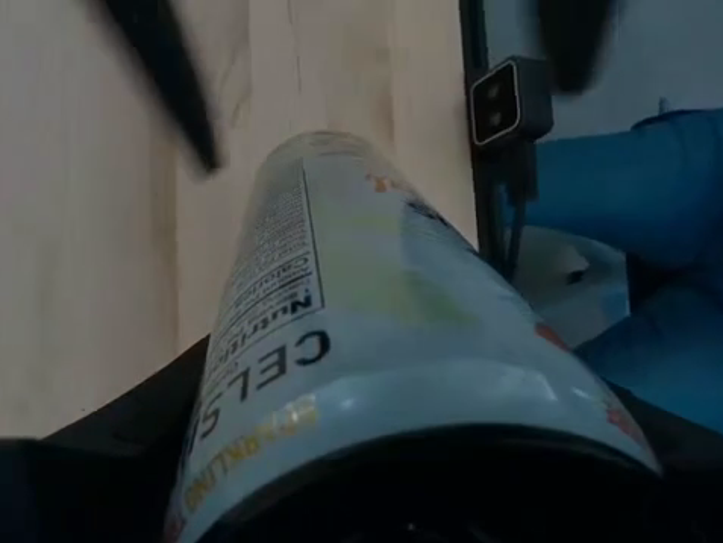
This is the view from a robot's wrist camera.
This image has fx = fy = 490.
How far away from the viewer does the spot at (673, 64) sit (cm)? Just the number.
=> 159.0
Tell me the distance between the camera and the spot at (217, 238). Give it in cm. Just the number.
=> 28.2
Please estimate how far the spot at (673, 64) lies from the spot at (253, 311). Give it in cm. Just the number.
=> 192.4
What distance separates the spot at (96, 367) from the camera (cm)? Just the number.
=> 25.3
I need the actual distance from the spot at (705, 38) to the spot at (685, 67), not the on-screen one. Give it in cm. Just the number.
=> 14.3
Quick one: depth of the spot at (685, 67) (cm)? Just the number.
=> 160.2
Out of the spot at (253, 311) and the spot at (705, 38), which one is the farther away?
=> spot at (705, 38)
